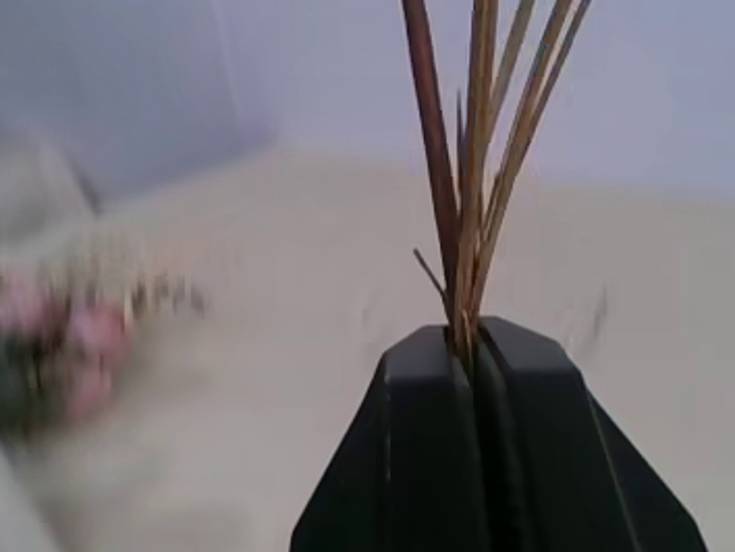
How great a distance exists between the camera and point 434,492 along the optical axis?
66mm

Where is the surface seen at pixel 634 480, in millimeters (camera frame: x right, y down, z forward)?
(22, 17, 67)

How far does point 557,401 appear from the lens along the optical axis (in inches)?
2.87

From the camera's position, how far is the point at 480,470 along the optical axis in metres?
0.073

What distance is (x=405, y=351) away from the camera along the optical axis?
3.36 inches

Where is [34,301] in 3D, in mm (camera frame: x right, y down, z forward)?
(-189, 15, 469)

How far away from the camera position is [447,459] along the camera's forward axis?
0.068 meters

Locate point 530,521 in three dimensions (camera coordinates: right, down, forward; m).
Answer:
(0.013, 0.019, 0.063)

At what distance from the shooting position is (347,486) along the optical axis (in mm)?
70

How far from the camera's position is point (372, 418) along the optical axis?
0.251 feet

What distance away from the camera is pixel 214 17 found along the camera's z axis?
987 mm

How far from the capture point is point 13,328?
456 millimetres
